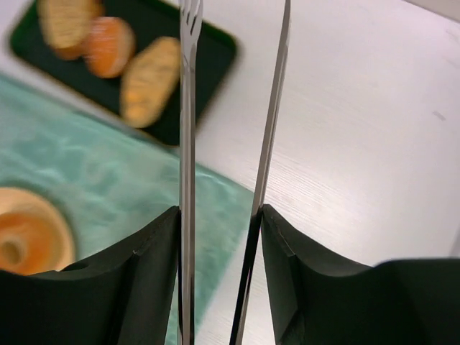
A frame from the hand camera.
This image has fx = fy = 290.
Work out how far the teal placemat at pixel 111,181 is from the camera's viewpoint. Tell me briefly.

In camera coordinates, the teal placemat at pixel 111,181 has a depth of 389mm.

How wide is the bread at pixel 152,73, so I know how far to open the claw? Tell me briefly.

To fit around the bread at pixel 152,73, the fingers should spread 65mm.

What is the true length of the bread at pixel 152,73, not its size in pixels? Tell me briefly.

Along its longest axis, the bread at pixel 152,73 measures 131mm.

